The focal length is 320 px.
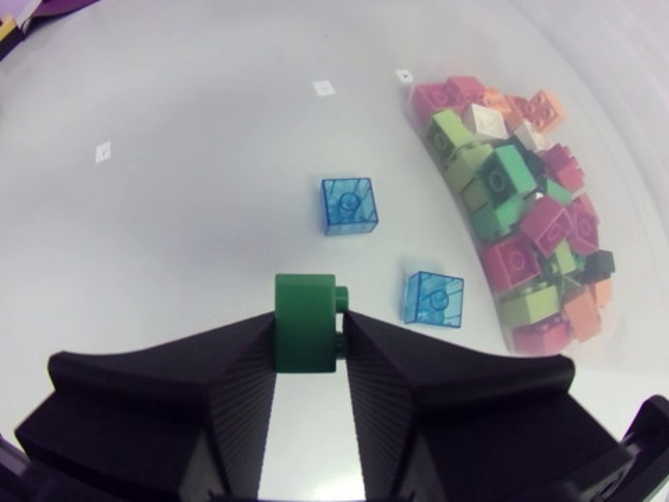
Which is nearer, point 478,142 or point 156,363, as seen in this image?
point 156,363

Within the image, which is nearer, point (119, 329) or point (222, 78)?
point (119, 329)

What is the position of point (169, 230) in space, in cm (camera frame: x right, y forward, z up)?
(-11.2, 19.5, 1.3)

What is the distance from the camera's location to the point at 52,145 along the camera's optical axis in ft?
0.654

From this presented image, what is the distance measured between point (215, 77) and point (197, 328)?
8.42 inches

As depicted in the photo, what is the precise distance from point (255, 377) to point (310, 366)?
0.094 ft

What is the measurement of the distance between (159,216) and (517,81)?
0.767 ft

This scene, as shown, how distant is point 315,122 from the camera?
0.235 m

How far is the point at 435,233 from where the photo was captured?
220 millimetres

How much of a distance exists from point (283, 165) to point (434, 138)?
11.5cm

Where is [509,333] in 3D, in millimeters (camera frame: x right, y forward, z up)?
(125, 196, -60)

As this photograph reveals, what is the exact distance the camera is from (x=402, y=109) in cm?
25.1

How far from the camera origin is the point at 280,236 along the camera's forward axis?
20.4 centimetres

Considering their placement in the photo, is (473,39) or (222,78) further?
(222,78)

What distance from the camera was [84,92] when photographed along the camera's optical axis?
0.220m

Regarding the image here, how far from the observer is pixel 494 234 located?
190 mm

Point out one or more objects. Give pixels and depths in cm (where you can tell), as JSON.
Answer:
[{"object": "dark green brick", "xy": [303, 324], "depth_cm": 10.0}, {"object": "container wall", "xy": [664, 208]}]

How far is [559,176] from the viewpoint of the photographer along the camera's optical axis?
0.119 m
